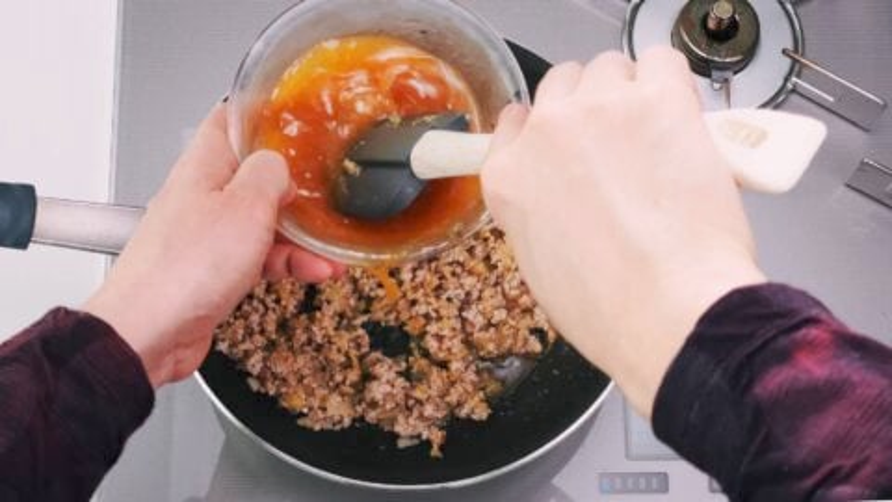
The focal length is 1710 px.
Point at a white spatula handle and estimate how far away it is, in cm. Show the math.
Pixel: (731, 132)
Edges: (411, 158), (820, 144)
Apparent span = √((820 - 411)² + (158 - 144)²) = 409 px
Actual span ≈ 17.8 cm
Depth = focal length × actual span / apparent span = 1710 × 17.8 / 409 = 74.4 cm
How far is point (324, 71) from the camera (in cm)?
92.0
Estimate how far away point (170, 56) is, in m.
1.143
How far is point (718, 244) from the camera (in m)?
0.745
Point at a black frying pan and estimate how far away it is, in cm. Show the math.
Pixel: (467, 441)
Edges: (266, 449), (604, 378)
Apparent span = √((604 - 266)² + (449 - 378)²) = 345 px
Actual span ≈ 20.7 cm
Depth = focal length × actual span / apparent span = 1710 × 20.7 / 345 = 102.6 cm
